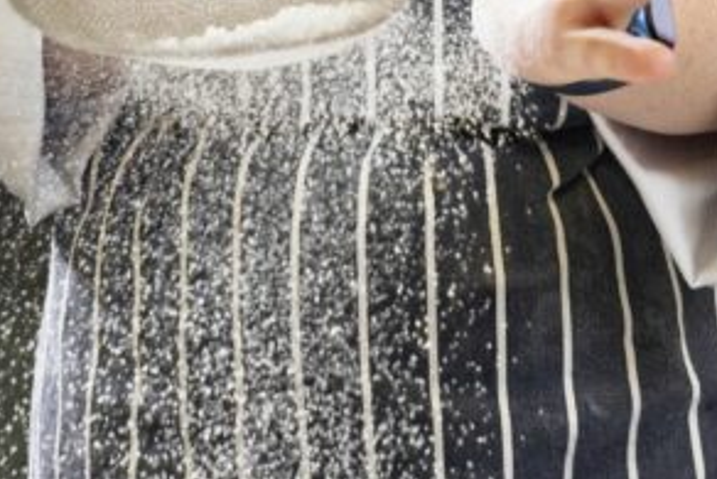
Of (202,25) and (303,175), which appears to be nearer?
(202,25)

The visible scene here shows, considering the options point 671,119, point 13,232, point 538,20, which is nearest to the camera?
point 538,20

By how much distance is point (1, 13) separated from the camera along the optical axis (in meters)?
1.13

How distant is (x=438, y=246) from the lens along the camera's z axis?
3.66 feet

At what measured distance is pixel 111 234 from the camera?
1167 mm

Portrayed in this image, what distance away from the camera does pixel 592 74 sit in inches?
33.1

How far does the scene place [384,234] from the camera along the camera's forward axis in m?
1.12

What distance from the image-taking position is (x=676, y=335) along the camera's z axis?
1131mm

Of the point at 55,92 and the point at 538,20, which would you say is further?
the point at 55,92

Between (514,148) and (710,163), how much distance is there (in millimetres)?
123

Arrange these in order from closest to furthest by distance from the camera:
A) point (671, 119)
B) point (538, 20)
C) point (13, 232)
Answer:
point (538, 20) → point (671, 119) → point (13, 232)

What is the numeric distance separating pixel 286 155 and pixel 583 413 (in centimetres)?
24

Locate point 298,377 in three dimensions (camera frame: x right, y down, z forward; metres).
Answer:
(-0.04, 0.08, 1.12)

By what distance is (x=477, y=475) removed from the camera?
1.10 m

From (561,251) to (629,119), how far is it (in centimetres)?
11

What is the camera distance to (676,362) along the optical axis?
1128mm

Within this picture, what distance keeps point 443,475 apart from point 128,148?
289 mm

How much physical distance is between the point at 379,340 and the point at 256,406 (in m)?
0.09

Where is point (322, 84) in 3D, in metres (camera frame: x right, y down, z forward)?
(-0.02, -0.09, 1.15)

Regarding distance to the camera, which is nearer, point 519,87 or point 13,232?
point 519,87

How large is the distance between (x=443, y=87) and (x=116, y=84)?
21cm

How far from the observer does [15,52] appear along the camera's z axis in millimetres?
1150

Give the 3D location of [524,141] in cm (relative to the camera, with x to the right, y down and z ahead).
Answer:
(10, -6, 113)
